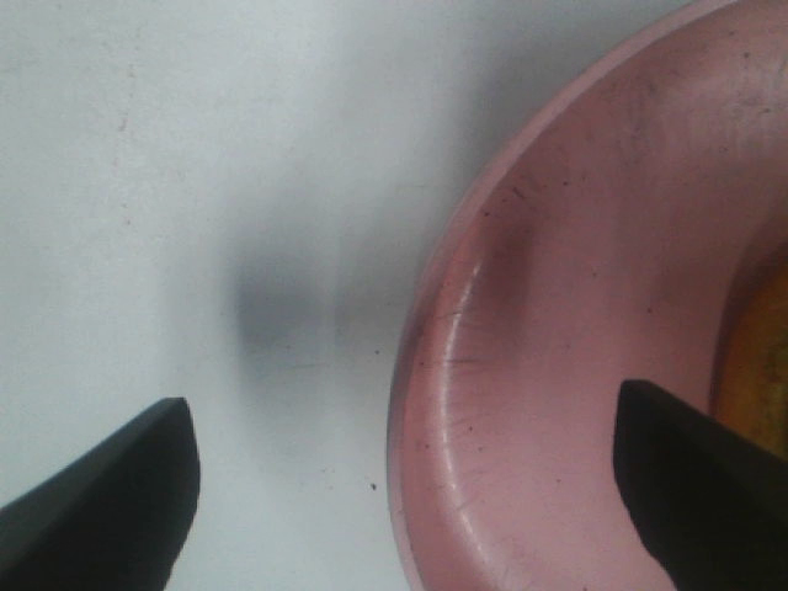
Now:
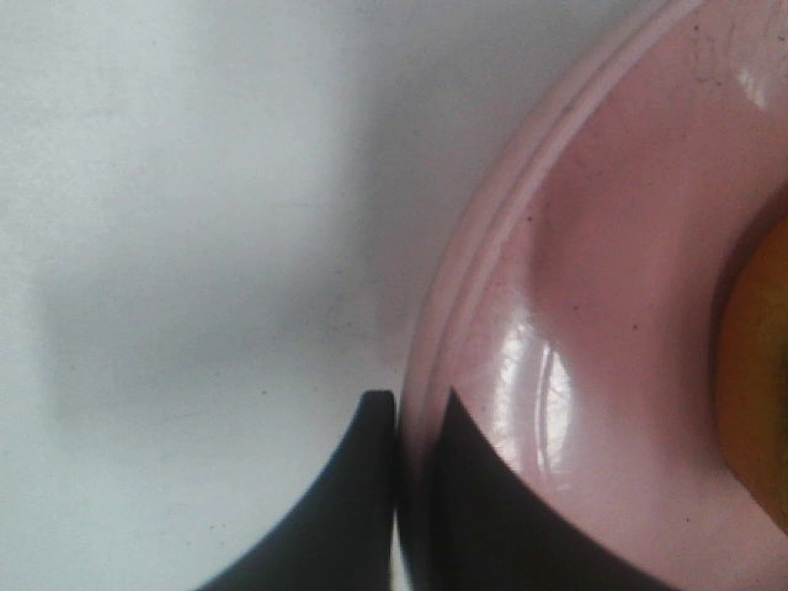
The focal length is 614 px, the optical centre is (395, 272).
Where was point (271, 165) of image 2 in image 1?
[395, 149]
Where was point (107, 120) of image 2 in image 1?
[267, 106]
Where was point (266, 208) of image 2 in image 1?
[388, 186]
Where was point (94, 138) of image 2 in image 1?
[256, 121]
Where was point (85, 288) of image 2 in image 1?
[238, 247]
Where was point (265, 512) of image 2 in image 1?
[368, 462]
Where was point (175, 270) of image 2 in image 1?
[310, 236]
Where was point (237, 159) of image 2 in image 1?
[367, 143]
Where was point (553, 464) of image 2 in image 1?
hidden
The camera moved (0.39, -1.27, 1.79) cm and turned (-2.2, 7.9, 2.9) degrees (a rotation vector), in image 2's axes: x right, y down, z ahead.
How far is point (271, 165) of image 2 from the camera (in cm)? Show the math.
Match in image 1: (395, 149)
Lens distortion: small
Without the rotation = (395, 149) rotated by (2.2, -7.9, -2.9) degrees = (302, 125)
Shift in y = 125 - 165 = -40 px
Pixels from centre = 125 - 272 = -147 px
Depth = (focal length * move down - pixels from centre * move ahead) / shift = (614 * (-1.27) - (-147) * 1.79) / (-40) = (-779.78 - (-263.13)) / (-40) = -516.65 / (-40) = 12.9 cm
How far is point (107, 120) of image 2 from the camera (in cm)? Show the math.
Match in image 1: (267, 106)
Lens distortion: small
Without the rotation = (267, 106) rotated by (2.2, -7.9, -2.9) degrees = (164, 82)
Shift in x = 164 - 107 = 57 px
Pixels from centre = 164 - 395 = -231 px
Depth = (focal length * move right - pixels from centre * move ahead) / shift = (614 * 0.39 - (-231) * 1.79) / 57 = (239.46 - (-413.49)) / 57 = 652.95 / 57 = 11.5 cm
